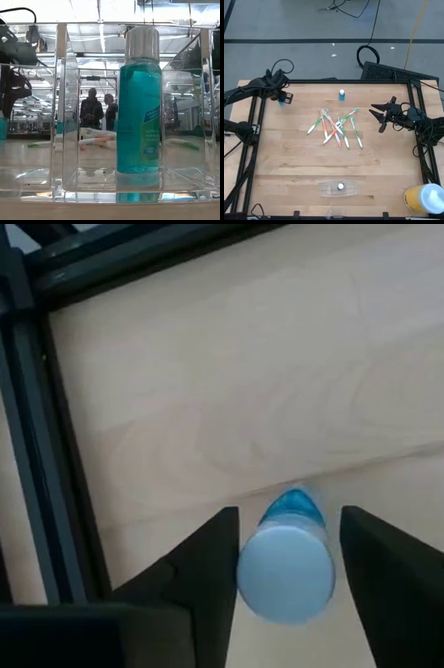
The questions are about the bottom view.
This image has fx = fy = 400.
Q: How wide must the gripper open to fit around the white cap at (284, 576), in cm?
A: 2.2 cm
